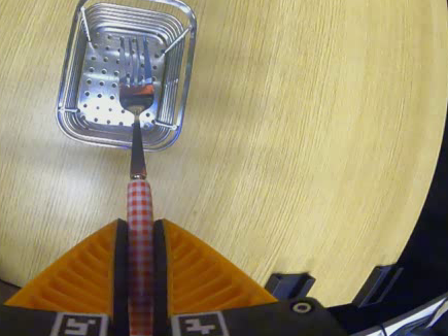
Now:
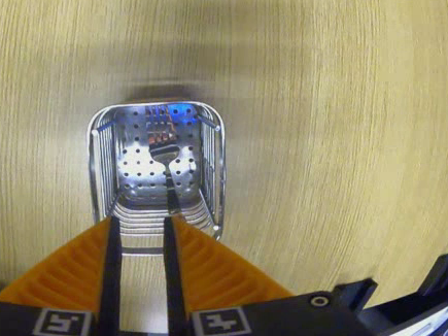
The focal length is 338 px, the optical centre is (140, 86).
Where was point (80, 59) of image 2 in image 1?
out of view
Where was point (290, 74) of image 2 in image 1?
[252, 38]
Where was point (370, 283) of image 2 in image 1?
[307, 278]
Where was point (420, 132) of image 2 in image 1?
[365, 122]
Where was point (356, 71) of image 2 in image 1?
[311, 50]
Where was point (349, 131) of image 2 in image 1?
[298, 102]
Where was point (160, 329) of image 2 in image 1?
hidden
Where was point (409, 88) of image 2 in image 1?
[358, 78]
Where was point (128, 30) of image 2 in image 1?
out of view
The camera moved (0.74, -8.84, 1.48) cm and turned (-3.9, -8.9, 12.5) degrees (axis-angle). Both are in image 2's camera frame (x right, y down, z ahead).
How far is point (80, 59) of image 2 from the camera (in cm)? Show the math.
In image 1: out of view, so can't triangulate
Estimated depth ~ 28.8 cm
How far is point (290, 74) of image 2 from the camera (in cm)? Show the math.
In image 1: (252, 38)
Lens distortion: too large to triangulate
Estimated depth ~ 27.0 cm
